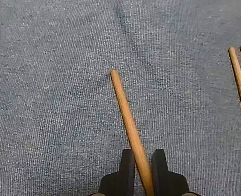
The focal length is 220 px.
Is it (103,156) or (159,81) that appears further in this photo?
(159,81)

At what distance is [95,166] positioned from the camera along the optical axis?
0.123m

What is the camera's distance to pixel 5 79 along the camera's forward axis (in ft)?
0.442

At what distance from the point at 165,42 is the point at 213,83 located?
0.157 ft

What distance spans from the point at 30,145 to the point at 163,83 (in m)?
0.096

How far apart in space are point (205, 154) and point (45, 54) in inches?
5.07

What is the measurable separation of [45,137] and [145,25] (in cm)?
10.9

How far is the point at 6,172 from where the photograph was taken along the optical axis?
0.378ft

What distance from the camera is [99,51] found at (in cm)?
14.9

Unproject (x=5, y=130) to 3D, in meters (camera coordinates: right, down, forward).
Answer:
(-0.074, 0.020, 0.124)

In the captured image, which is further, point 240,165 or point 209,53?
point 209,53

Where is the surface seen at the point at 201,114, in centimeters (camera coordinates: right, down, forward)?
(5.5, 1.1, 14.2)

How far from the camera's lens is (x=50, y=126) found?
0.421 ft

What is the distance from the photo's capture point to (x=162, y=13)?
0.167 m

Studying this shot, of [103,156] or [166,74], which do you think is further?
[166,74]

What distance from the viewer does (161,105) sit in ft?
0.461

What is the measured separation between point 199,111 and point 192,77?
2.6cm

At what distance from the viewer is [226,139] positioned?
137mm

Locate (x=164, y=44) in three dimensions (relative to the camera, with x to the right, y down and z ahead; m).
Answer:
(0.033, -0.040, 0.157)

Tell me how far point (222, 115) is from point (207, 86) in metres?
0.024

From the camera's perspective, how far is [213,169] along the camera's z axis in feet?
0.424
